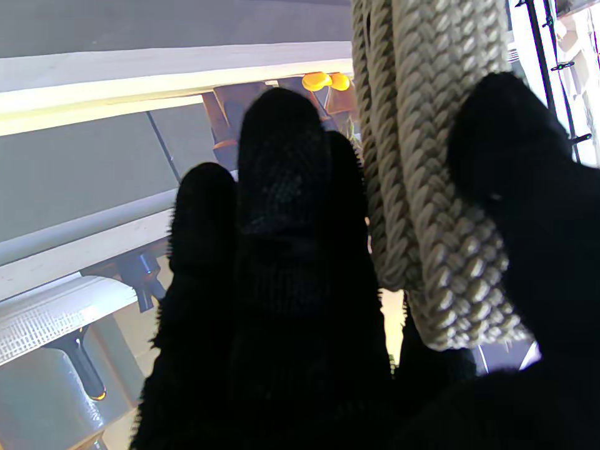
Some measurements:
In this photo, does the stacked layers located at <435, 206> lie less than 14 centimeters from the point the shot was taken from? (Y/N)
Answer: Y.
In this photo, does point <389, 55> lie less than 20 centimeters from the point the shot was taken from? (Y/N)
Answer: Y.
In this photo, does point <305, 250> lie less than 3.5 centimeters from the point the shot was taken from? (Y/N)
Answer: N.
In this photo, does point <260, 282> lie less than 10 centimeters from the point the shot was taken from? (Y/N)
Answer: Y.
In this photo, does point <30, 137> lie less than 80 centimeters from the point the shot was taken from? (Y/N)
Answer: Y.
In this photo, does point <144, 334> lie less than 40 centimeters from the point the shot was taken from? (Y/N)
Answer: Y.
